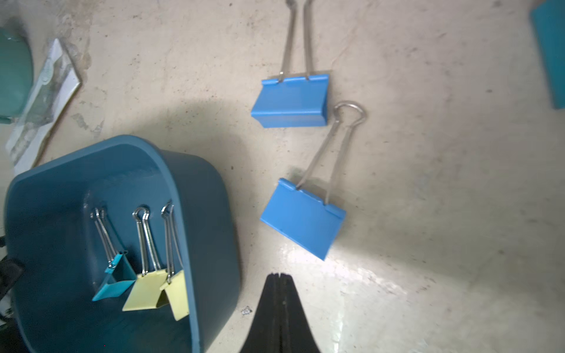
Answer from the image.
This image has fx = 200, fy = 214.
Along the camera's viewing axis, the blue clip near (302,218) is 5.3 in out.
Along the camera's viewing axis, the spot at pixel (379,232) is 5.3 in out.
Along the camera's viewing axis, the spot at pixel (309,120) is 5.4 in out.
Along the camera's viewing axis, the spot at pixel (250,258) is 6.9 in out.
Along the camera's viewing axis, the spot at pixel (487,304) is 4.6 in out.
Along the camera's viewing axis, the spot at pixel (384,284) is 5.3 in out.
